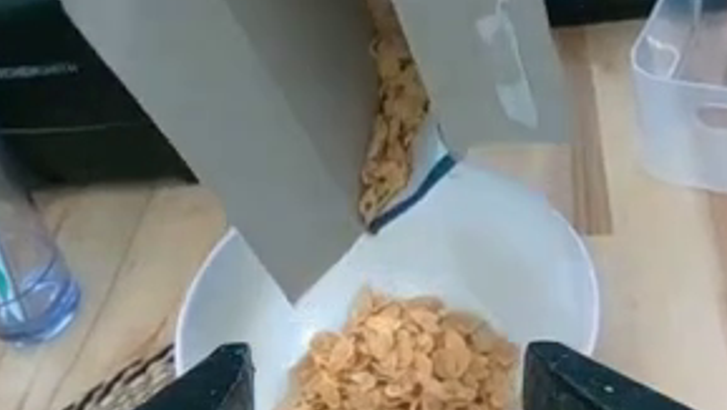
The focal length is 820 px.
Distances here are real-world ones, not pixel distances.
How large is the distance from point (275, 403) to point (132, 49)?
0.739 feet

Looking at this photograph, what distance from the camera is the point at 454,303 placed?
16.62 inches

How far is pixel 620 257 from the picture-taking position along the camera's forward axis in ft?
1.540

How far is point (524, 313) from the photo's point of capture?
1.299 ft

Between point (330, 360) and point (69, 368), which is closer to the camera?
point (330, 360)

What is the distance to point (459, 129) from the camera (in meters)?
0.284

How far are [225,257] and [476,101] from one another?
17.0 centimetres

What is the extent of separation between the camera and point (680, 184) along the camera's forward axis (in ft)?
1.641

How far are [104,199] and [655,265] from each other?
379mm

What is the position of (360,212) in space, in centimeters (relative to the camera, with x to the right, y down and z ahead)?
(-0.2, 0.3, 33.3)

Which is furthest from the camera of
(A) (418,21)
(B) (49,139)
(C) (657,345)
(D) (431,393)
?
(B) (49,139)

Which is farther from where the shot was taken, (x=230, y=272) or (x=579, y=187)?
(x=579, y=187)

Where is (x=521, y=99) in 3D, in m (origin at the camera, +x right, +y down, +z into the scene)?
(0.050, -0.033, 0.266)

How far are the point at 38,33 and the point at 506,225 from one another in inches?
12.70

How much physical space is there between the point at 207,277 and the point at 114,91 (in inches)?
8.49

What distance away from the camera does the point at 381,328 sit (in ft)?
1.283

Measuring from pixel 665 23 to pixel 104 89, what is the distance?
0.360m

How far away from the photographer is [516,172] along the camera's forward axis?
535mm

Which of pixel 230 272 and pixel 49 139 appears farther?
pixel 49 139

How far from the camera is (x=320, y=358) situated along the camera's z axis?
40.0cm

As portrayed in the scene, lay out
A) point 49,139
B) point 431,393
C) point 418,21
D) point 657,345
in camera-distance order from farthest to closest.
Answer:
point 49,139
point 657,345
point 431,393
point 418,21

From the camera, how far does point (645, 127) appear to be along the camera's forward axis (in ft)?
1.591

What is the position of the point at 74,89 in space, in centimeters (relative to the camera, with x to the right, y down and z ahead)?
(-19.6, -7.8, 54.1)
